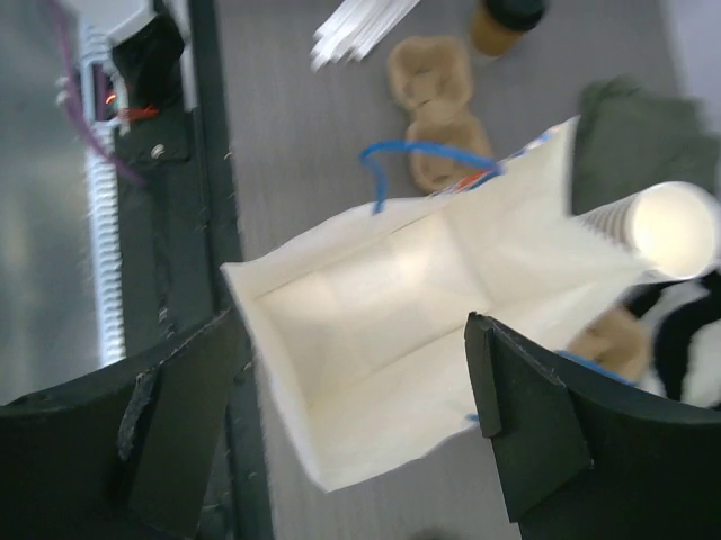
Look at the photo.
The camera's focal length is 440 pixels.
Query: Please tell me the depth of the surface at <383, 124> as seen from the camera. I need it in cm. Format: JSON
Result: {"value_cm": 59.7}
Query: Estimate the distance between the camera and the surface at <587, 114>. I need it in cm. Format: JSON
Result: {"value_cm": 63.2}
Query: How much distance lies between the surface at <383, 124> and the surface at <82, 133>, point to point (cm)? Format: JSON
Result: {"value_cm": 37.4}
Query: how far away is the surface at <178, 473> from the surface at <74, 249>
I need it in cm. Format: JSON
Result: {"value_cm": 50.5}
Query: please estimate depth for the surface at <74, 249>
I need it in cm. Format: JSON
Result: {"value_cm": 50.8}
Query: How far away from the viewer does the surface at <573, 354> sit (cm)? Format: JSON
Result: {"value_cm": 55.0}
